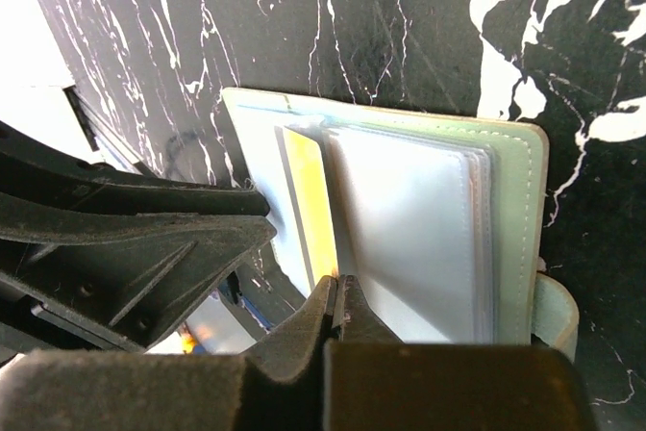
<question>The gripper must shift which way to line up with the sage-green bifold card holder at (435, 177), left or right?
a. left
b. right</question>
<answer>b.</answer>
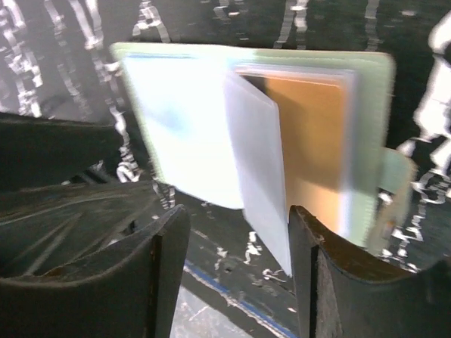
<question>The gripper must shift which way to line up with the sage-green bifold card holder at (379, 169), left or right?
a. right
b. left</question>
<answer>a.</answer>
